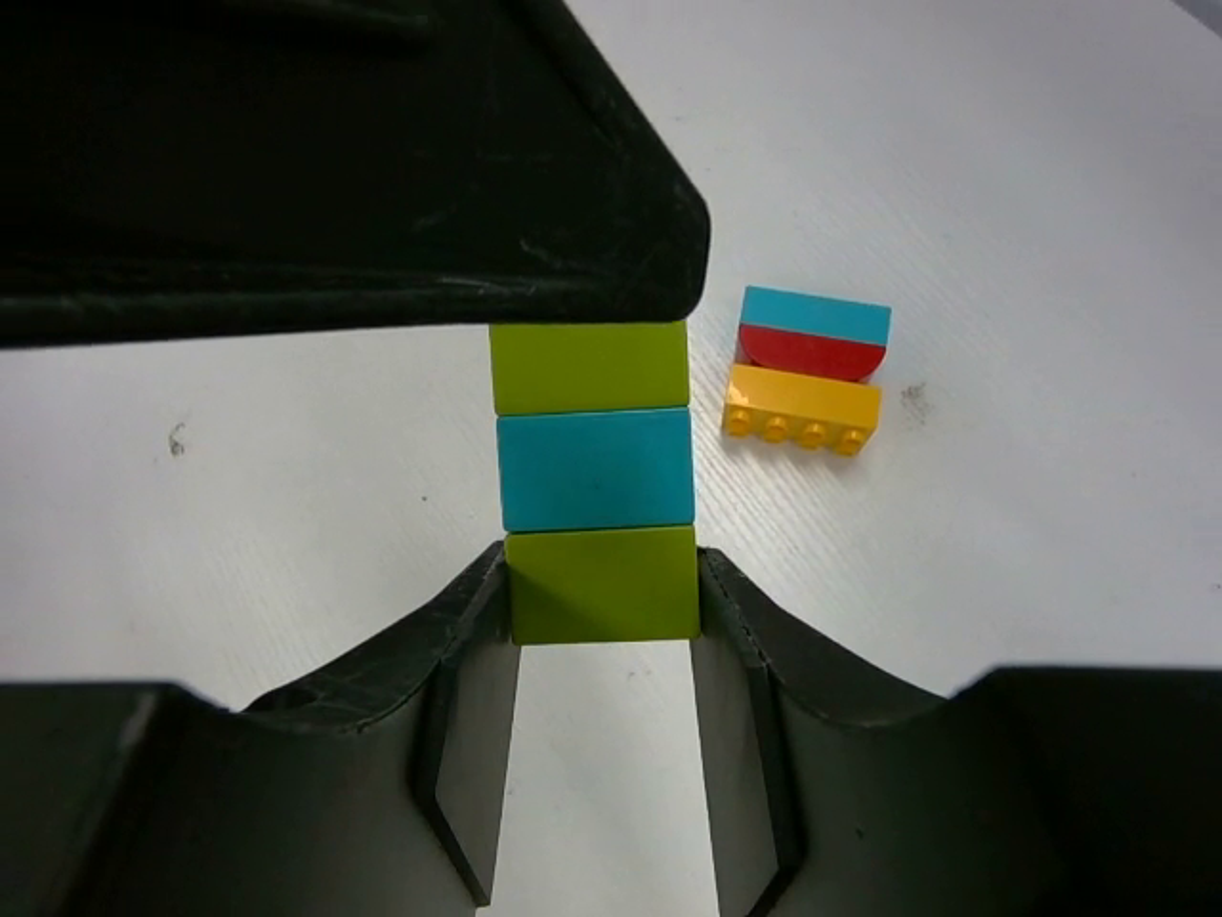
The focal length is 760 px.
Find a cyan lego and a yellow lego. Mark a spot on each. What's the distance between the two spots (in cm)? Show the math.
Cyan lego: at (596, 469), depth ≈ 11.9 cm
Yellow lego: at (816, 411), depth ≈ 31.1 cm
Difference in the image plane ≈ 9.1 cm
Depth difference = 31.1 - 11.9 = 19.2 cm
Distance = √(difference in the image plane² + depth difference²) = √(9.1² + 19.2²) = 21.2 cm
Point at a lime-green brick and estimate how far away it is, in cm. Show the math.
Position in the image: (548, 367)
Opposite edges: (494, 370), (686, 361)
Size in pixels = √((686 - 494)² + (370 - 361)²) = 192 px
Actual size ≈ 3.0 cm
Depth = focal length · actual size / size in pixels = 760 · 3.0 / 192 = 11.9 cm
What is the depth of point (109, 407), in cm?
37.8
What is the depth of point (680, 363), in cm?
11.7
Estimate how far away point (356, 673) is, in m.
0.083
